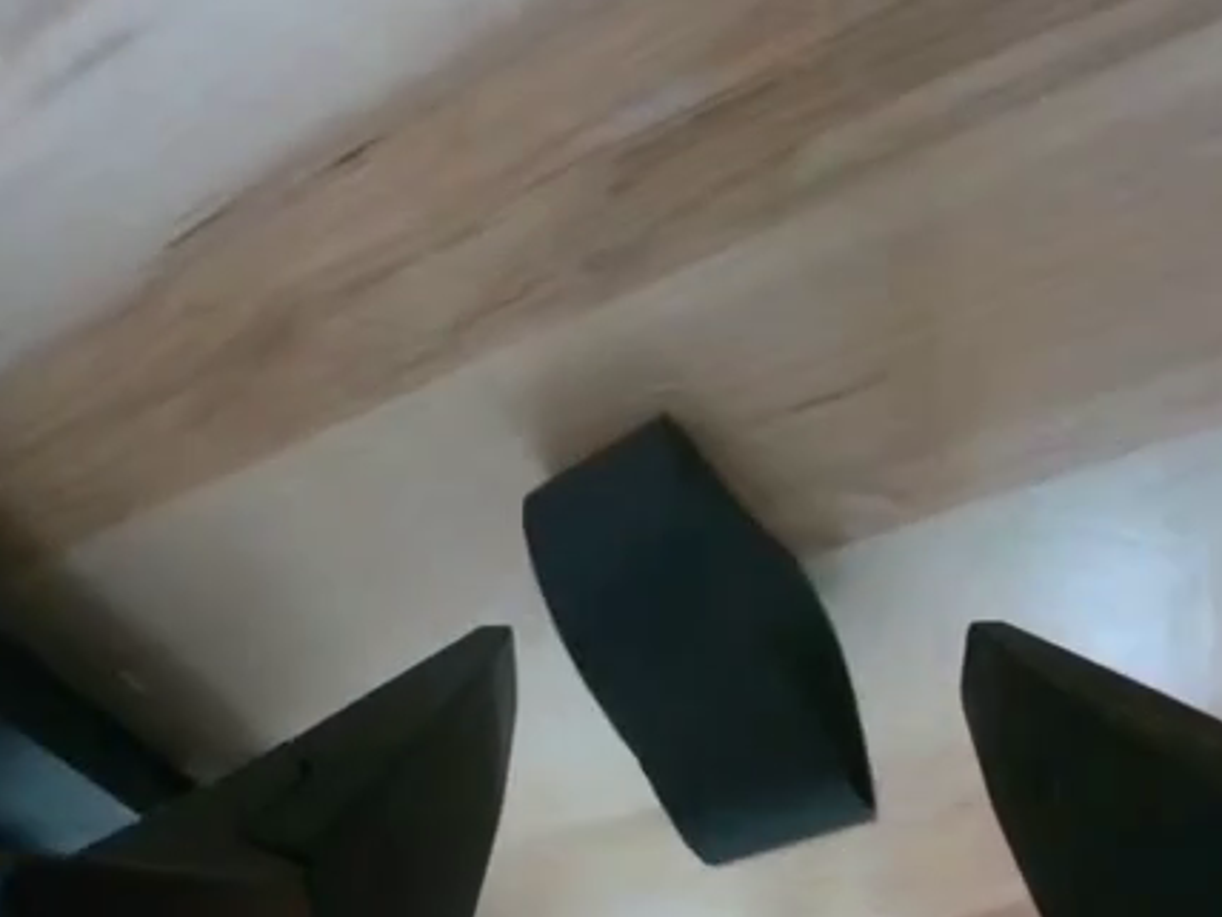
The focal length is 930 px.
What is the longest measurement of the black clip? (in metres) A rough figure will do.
0.05 m
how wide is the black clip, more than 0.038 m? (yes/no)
no
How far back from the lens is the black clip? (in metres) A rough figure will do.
0.10 m
